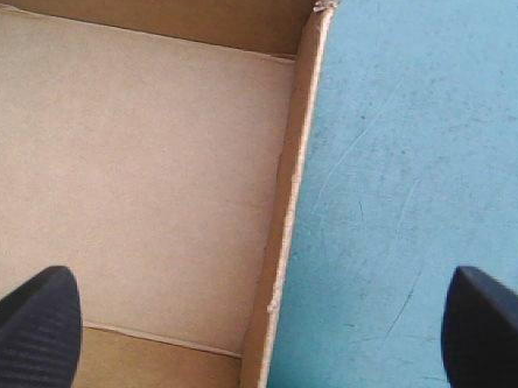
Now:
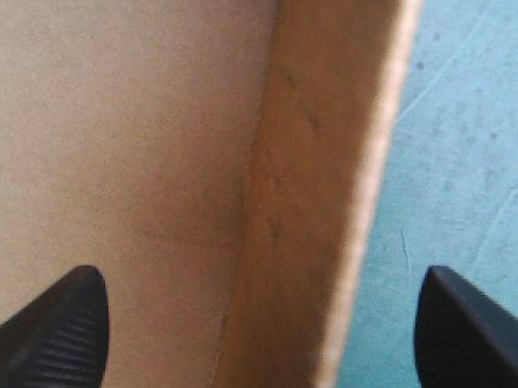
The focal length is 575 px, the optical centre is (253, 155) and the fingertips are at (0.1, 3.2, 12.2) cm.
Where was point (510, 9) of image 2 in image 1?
[405, 91]
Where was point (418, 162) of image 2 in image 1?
[365, 165]
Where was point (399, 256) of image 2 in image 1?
[359, 215]
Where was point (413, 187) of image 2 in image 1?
[364, 178]
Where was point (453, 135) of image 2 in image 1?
[382, 152]
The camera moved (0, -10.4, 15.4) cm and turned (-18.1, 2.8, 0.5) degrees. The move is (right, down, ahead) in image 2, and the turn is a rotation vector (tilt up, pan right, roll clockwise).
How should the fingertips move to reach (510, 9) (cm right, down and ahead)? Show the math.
Match in image 1: (405, 91)
Lens distortion: small
Without the rotation = (405, 91) rotated by (18.1, -2.8, -0.5) degrees = (386, -106)
Disparity in x = 386 - 510 = -124 px
Pixels from centre = 386 - 253 = 133 px
Depth = (focal length × move right - pixels from centre × move ahead) / disparity = (575 × 0 - 133 × 15.4) / (-124) = (0 - 2048.2) / (-124) = -2048.2 / (-124) = 16.5 cm
Right of the camera = (x - centre x) × depth / focal length = (510 - 253) × 16.5 / 575 = 7.4 cm
Down from the camera = (y - centre y) × depth / focal length = (9 - 155) × 16.5 / 575 = -4.2 cm
From the fingertips = (right, down, depth) - fingertips = (7.4, -4.2, 16.5) - (0.1, 3.2, 12.2) = (7.3, -7.4, 4.3) cm
Would the fingertips close on that exact spot? no
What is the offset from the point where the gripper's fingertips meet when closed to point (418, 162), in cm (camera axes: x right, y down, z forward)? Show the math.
Match in image 1: (365, 165)
Lens distortion: small
Without the rotation = (365, 165) rotated by (18.1, -2.8, -0.5) degrees = (340, -22)
Disparity in y = -22 - 162 = -184 px
Pixels from centre = -22 - 155 = -177 px
Depth = (focal length × move down - pixels from centre × move ahead) / disparity = (575 × (-10.4) - (-177) × 15.4) / (-184) = (-5980 - (-2725.8)) / (-184) = -3254.2 / (-184) = 17.7 cm
Right of the camera = (x - centre x) × depth / focal length = (418 - 253) × 17.7 / 575 = 5.1 cm
Down from the camera = (y - centre y) × depth / focal length = (162 - 155) × 17.7 / 575 = 0.2 cm
From the fingertips = (right, down, depth) - fingertips = (5.1, 0.2, 17.7) - (0.1, 3.2, 12.2) = (5.0, -3.0, 5.5) cm
Would the fingertips close on that exact spot? no
